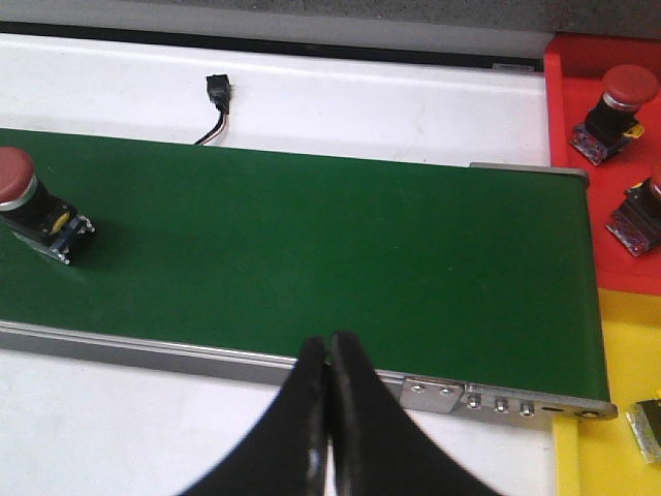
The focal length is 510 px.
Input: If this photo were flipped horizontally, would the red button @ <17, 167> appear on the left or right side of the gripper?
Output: right
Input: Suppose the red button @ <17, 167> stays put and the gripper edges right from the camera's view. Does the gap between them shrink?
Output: no
